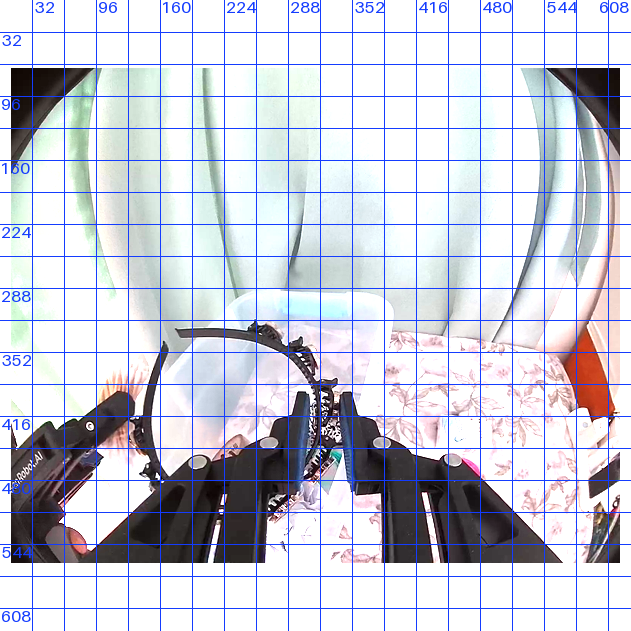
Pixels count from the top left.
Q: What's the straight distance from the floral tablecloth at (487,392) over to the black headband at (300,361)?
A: 13.4 inches
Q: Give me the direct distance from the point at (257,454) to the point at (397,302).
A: 14.4 inches
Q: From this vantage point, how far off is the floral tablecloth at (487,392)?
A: 12.0 inches
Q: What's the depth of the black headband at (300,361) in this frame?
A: 5.3 inches
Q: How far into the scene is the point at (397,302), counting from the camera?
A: 15.1 inches
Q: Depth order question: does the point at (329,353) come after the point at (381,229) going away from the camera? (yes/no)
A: yes
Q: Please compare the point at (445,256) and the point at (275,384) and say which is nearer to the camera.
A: the point at (445,256)
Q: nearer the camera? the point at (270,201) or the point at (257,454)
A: the point at (257,454)
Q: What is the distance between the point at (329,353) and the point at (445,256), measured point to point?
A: 10.3 inches
